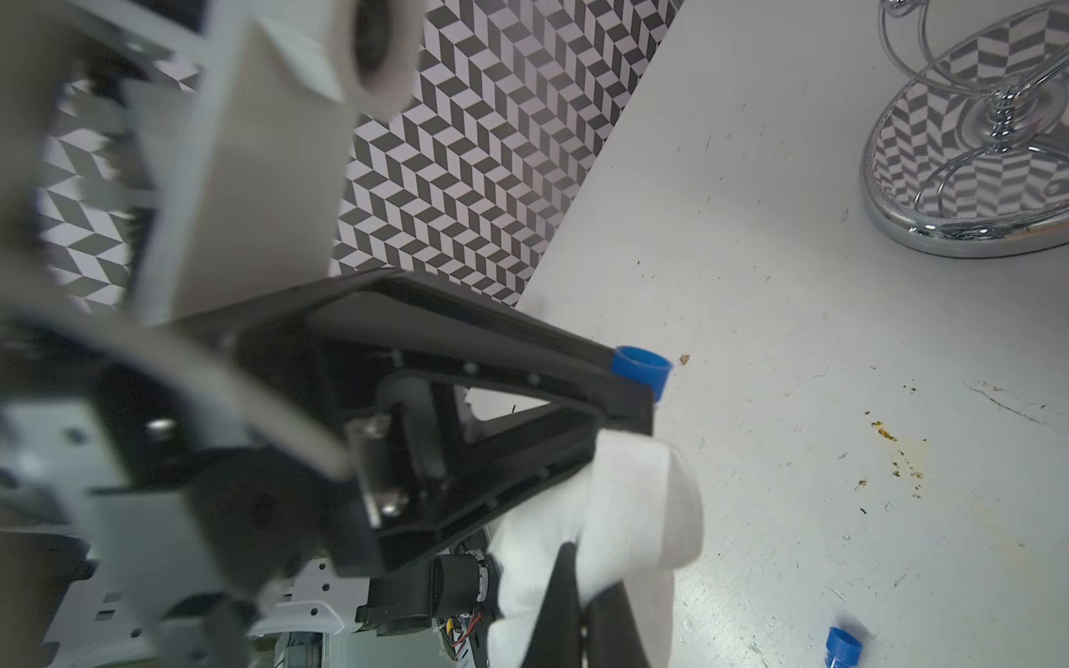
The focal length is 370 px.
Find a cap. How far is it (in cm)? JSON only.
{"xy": [640, 365], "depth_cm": 10.3}
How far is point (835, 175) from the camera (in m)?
0.30
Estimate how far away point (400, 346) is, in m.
0.08
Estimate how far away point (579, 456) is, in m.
0.10
